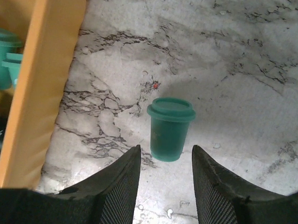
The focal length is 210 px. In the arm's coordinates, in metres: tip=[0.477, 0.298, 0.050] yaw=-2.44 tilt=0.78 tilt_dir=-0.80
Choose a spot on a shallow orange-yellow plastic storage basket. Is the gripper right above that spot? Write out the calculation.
Shallow orange-yellow plastic storage basket: pixel (35, 77)
Going straight down, the gripper lands at: (162, 150)
Offset right in the image ~ -0.070 m
Offset up in the image ~ 0.049 m
Image right, in the arm's axes = (cos(yaw), sin(yaw)) = (cos(-2.44), sin(-2.44)) = (-0.764, -0.645)
Image up, in the arm's axes = (-sin(yaw), cos(yaw)) = (0.645, -0.764)
Move = offset right * image right + offset up * image up = -0.070 * (-0.764, -0.645) + 0.049 * (0.645, -0.764) = (0.085, 0.008) m
New position = tip + move = (0.477, 0.298) + (0.085, 0.008) = (0.562, 0.306) m
Distance to move = sqrt(0.085**2 + 0.008**2) = 0.085 m
Lined up (within 0.02 m)? 0.085 >= 0.02, so no
